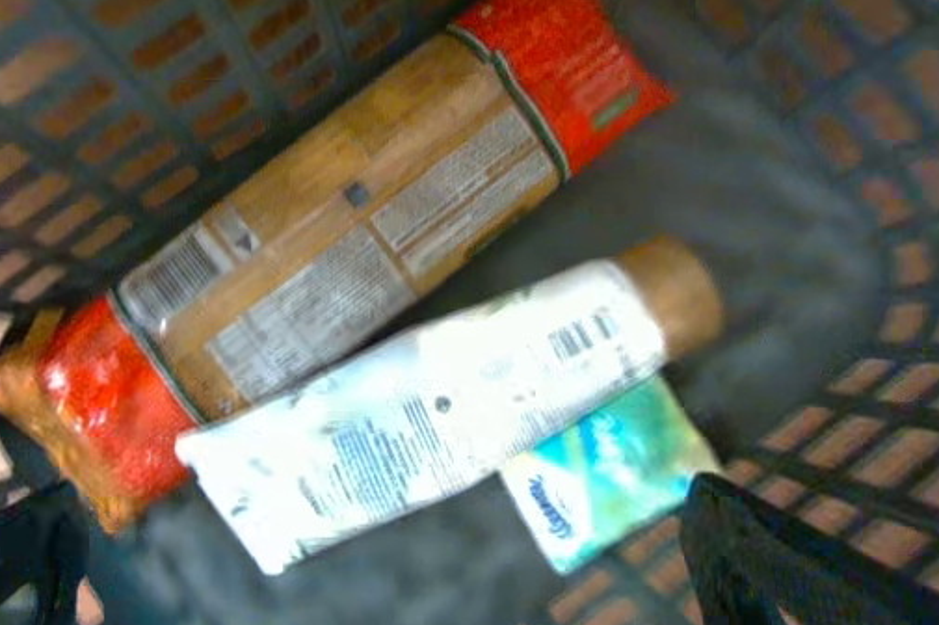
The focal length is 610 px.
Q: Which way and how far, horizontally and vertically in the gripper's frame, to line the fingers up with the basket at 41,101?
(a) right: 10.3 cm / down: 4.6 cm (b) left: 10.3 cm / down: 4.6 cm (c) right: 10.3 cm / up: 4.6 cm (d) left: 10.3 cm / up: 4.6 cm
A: d
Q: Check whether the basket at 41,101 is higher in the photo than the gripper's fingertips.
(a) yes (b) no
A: a
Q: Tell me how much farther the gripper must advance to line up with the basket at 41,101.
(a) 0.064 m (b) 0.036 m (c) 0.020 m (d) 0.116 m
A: d
